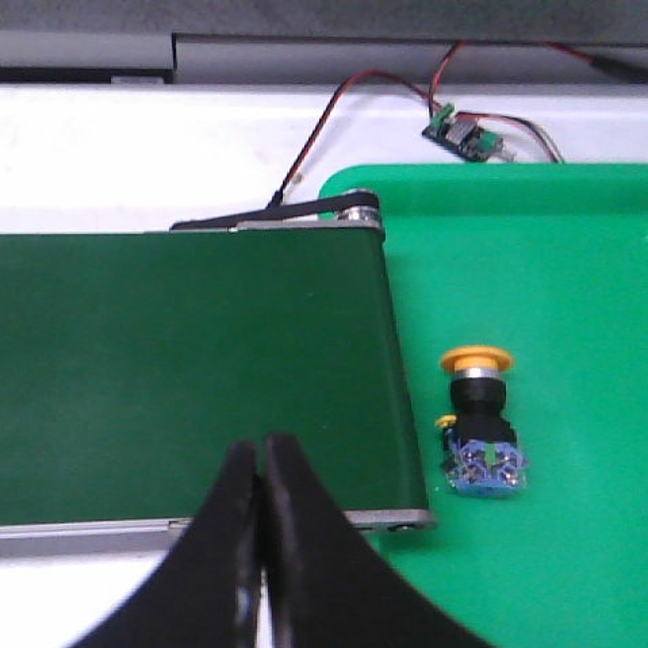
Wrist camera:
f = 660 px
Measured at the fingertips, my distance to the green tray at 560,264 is 36.9 centimetres.
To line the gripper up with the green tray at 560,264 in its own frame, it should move 18.8 centimetres right and 5.2 centimetres down.
